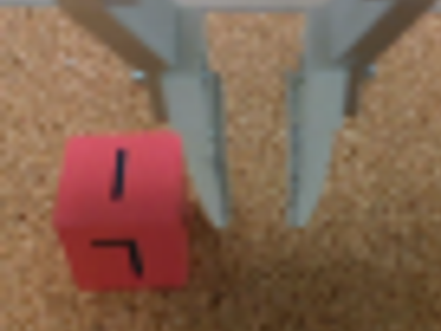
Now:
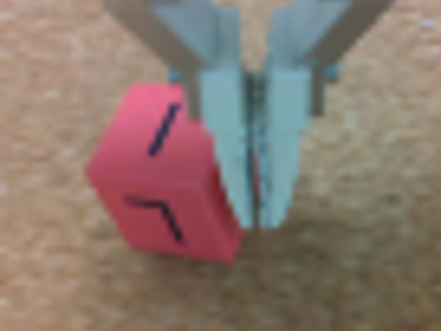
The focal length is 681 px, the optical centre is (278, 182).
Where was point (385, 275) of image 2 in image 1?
[8, 284]
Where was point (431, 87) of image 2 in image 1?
[66, 117]
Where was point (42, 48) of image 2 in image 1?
out of view
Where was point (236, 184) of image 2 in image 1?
moved
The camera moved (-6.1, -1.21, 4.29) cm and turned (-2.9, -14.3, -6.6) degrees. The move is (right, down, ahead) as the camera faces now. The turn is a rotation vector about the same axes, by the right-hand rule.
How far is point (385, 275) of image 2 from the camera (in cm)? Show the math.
Match in image 1: (8, 284)
Lens distortion: small
With the camera's turn undone = (8, 284) rotated by (2.9, 14.3, 6.6) degrees = (184, 223)
Parallax in x = 184 − 385 = -201 px
Pixels from centre = 184 − 278 = -94 px
Depth = (focal length × move right − pixels from centre × move ahead) / parallax = (681 × (-6.1) − (-94) × 4.29) / (-201) = (-4154.1 − (-403.26)) / (-201) = -3750.84 / (-201) = 18.7 cm
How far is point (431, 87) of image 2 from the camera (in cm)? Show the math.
Match in image 1: (66, 117)
Lens distortion: small
With the camera's turn undone = (66, 117) rotated by (2.9, 14.3, 6.6) degrees = (252, 72)
Parallax in x = 252 − 431 = -179 px
Pixels from centre = 252 − 278 = -26 px
Depth = (focal length × move right − pixels from centre × move ahead) / parallax = (681 × (-6.1) − (-26) × 4.29) / (-179) = (-4154.1 − (-111.54)) / (-179) = -4042.56 / (-179) = 22.6 cm
